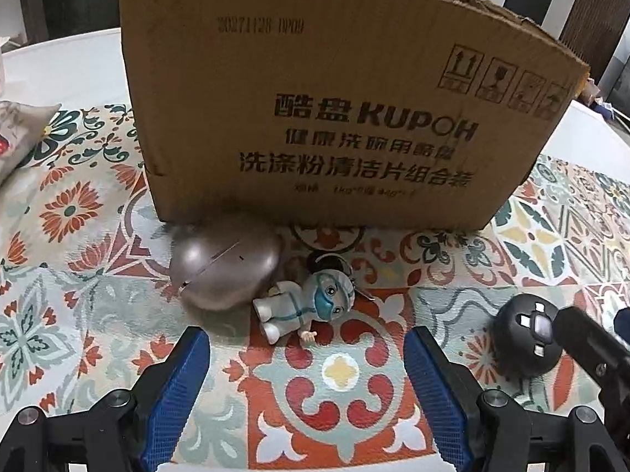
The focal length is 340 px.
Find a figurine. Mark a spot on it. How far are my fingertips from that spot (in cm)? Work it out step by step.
Where the fingertips would meet: at (305, 333), depth ≈ 13.1 cm
Figurine: at (305, 308), depth ≈ 16.0 cm
Ahead = object depth - fingertip depth = 16.0 - 13.1 = 2.9 cm
Right of the fingertips ≈ 0.0 cm
Down from the fingertips ≈ -0.4 cm
Total distance = sqrt(ahead^2 + right^2 + down^2) = sqrt(2.9^2 + 0.0^2 + (-0.4)^2) = 2.9 cm
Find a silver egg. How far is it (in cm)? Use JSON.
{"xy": [225, 270], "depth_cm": 16.1}
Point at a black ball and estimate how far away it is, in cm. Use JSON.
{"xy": [528, 341], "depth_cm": 15.7}
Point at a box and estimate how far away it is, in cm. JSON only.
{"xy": [343, 102], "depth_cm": 13.9}
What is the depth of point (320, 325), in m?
0.18
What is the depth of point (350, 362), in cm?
16.7
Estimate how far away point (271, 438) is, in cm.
13.9
